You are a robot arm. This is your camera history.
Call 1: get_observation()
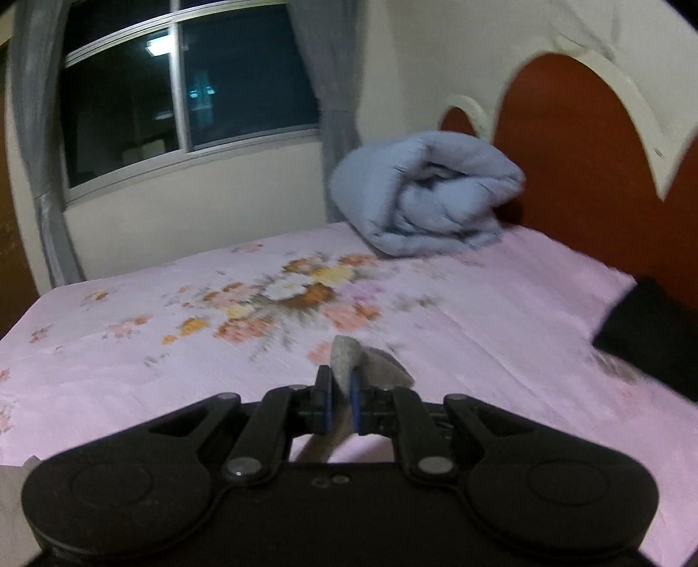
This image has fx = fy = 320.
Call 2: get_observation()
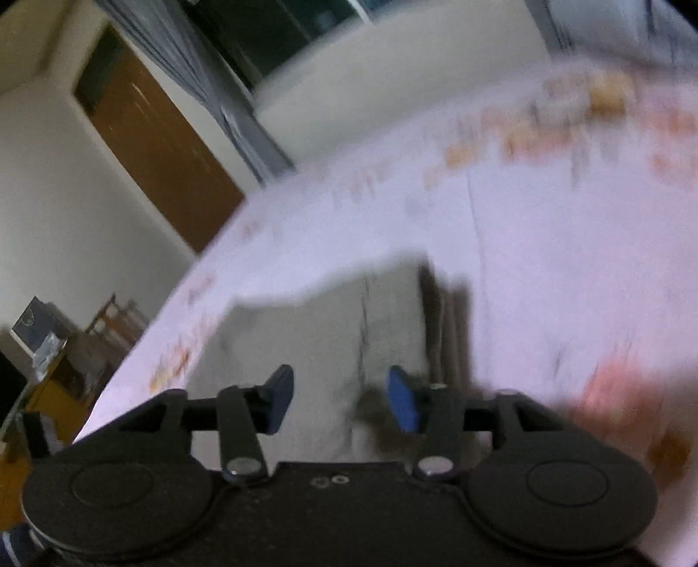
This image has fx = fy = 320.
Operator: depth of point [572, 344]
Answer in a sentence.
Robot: From the viewpoint of this photo, point [572, 344] is 17.4 centimetres away.
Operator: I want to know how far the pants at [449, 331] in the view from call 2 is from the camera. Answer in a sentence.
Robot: Along the camera's viewing axis, the pants at [449, 331] in the view from call 2 is 24.7 centimetres out.
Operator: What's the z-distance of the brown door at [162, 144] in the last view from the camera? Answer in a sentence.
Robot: The depth of the brown door at [162, 144] in the last view is 184.7 centimetres.
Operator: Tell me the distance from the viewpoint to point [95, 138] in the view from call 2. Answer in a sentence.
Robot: The estimated depth of point [95, 138] in the view from call 2 from the camera is 181.8 centimetres.
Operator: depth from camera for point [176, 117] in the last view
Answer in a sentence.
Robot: The distance between the lens and point [176, 117] in the last view is 167.7 centimetres.
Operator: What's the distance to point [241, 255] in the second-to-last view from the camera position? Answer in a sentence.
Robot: The camera sees point [241, 255] in the second-to-last view at a depth of 110.3 centimetres.
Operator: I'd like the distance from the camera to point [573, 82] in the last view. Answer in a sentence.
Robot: Point [573, 82] in the last view has a depth from the camera of 48.1 centimetres.
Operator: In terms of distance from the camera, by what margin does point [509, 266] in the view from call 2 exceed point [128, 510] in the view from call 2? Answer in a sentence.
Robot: Taking point [128, 510] in the view from call 2 as the reference, point [509, 266] in the view from call 2 is farther away by 22.6 centimetres.
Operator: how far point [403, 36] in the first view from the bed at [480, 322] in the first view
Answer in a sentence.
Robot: The bed at [480, 322] in the first view lies at a distance from point [403, 36] in the first view of about 162.2 centimetres.
